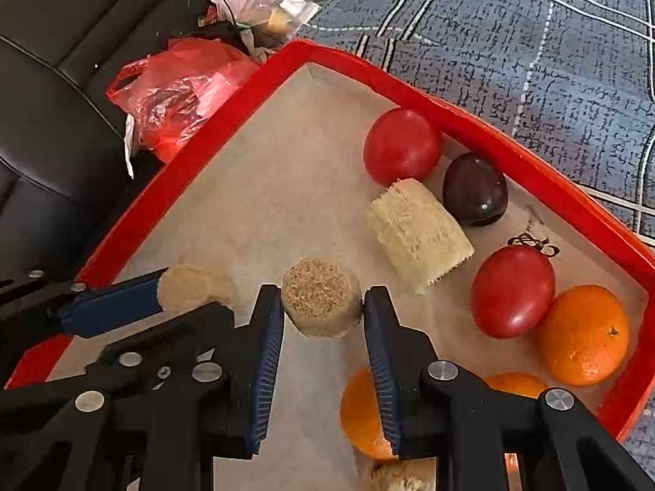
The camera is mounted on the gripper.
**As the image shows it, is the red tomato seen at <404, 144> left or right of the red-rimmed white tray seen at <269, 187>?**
right

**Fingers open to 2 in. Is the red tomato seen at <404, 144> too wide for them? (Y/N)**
N

